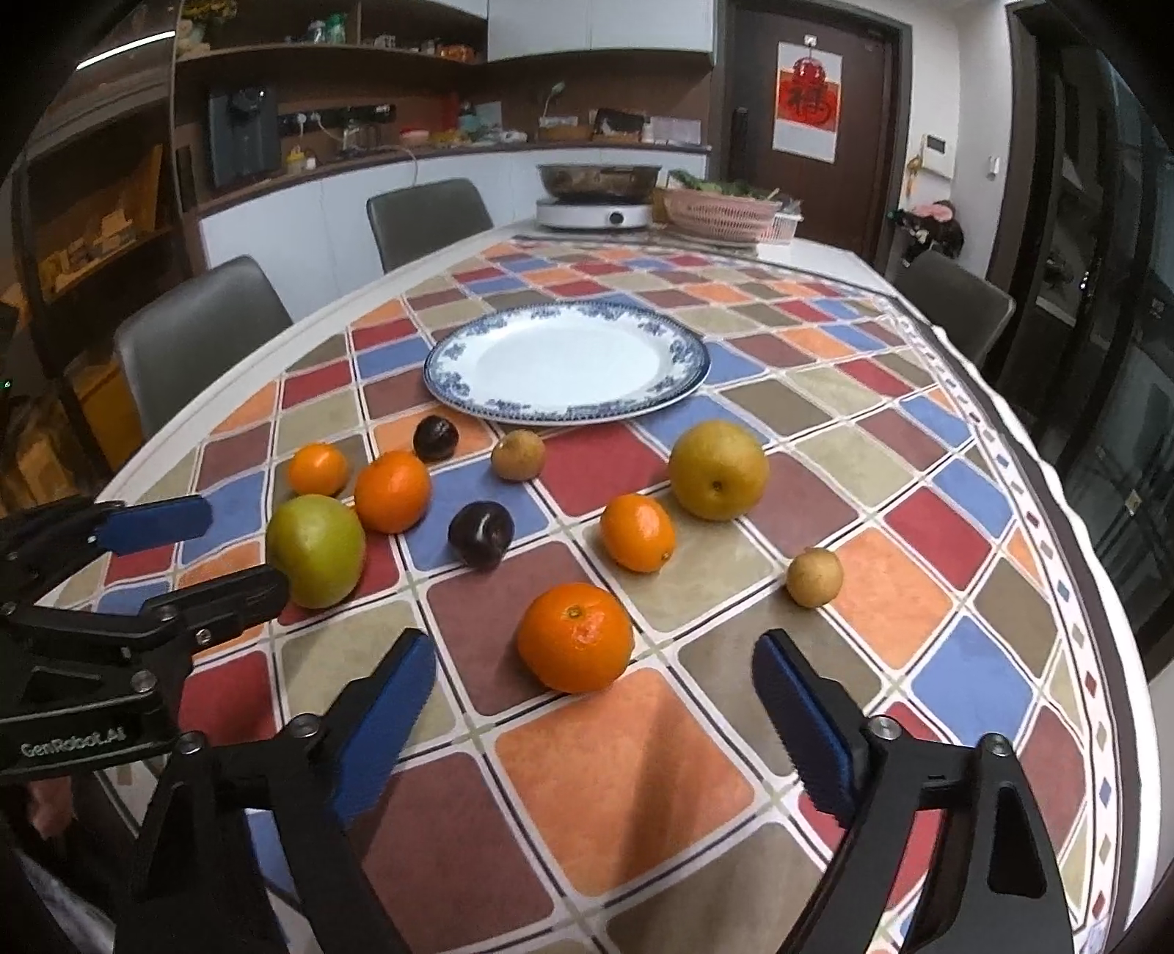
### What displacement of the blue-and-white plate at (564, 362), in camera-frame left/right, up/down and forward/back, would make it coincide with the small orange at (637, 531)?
40mm to the right, 119mm down, 150mm back

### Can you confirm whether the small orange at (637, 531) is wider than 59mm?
no

